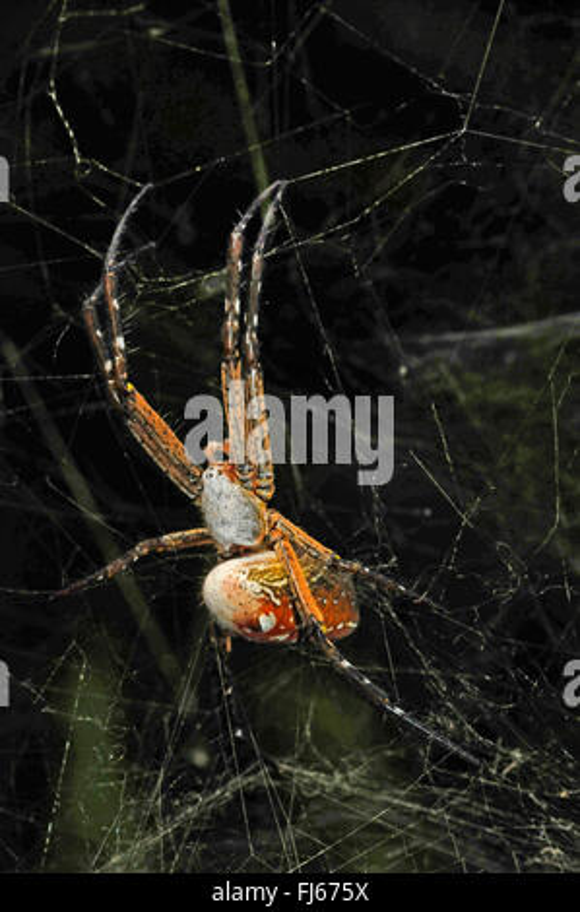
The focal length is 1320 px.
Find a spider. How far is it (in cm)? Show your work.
Pixel: (235, 489)
Edges: (125, 216), (474, 763)
Apparent size = sqrt((474 - 125)**2 + (763 - 216)**2) = 649 px
Physical size ~ 5.0 cm
Depth = focal length * physical size / apparent size = 1320 * 5.0 / 649 = 10.2 cm
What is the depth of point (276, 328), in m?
0.10
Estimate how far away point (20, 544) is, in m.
0.11
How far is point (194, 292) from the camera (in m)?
0.10
